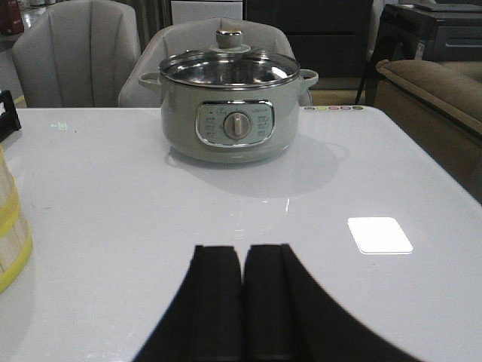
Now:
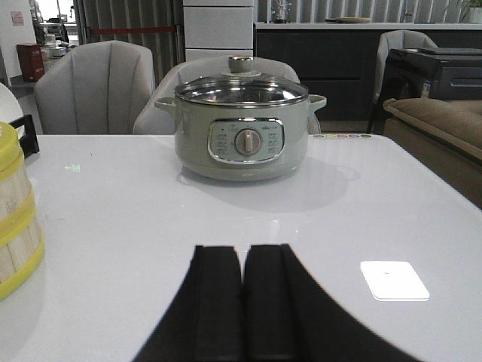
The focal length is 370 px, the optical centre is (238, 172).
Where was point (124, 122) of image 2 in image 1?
[109, 87]
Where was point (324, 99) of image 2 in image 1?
[316, 75]
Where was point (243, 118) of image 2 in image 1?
[232, 101]
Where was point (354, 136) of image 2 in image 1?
[346, 107]
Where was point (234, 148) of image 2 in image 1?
[223, 132]
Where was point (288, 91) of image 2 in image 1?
[279, 67]
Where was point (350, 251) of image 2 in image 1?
[339, 241]
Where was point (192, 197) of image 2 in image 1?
[181, 181]
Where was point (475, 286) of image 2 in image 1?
[459, 277]
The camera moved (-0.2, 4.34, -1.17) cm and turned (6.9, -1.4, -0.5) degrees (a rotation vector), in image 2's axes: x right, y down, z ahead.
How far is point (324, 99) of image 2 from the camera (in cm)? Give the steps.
Match in image 1: (316, 75)
Lens distortion: small
Corrected for the turn = (316, 75) rotated by (-6.9, 1.4, 0.5) degrees = (324, 122)
Parallax in y = 122 − 99 = 23 px
Pixels from centre = 122 − 172 = -50 px
Depth = (focal length × move down − pixels from centre × move ahead) / parallax = (370 × 4.34 − (-50) × (-1.17)) / 23 = (1605.8 − 58.5) / 23 = 1547.3 / 23 = 67.3 cm
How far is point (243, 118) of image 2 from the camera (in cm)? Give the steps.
Match in image 1: (232, 101)
Lens distortion: small
Corrected for the turn = (232, 101) rotated by (-6.9, 1.4, 0.5) degrees = (241, 146)
Parallax in y = 146 − 118 = 28 px
Pixels from centre = 146 − 172 = -26 px
Depth = (focal length × move down − pixels from centre × move ahead) / parallax = (370 × 4.34 − (-26) × (-1.17)) / 28 = (1605.8 − 30.42) / 28 = 1575.38 / 28 = 56.3 cm
